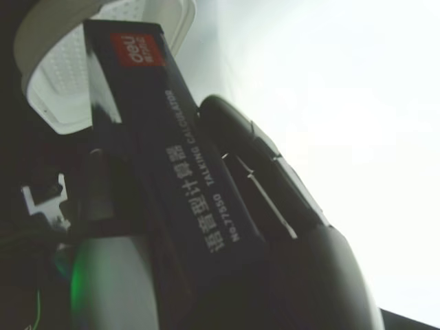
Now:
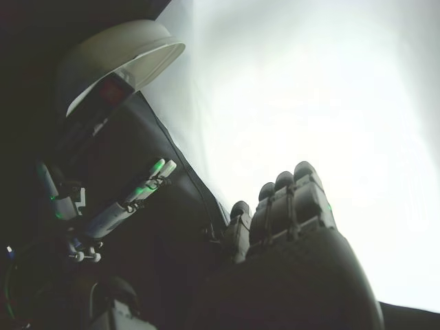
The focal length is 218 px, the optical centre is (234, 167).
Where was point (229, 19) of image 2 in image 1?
out of view
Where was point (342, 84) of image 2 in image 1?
out of view
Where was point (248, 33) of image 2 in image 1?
out of view
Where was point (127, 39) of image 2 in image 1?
out of view
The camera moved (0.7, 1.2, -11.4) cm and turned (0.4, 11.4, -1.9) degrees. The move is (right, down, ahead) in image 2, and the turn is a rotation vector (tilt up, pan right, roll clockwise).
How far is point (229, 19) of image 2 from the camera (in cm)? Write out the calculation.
In image 1: out of view, so can't triangulate
Estimated depth ≈ 31.4 cm
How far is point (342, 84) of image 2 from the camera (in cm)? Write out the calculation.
In image 1: out of view, so can't triangulate
Estimated depth ≈ 29.1 cm
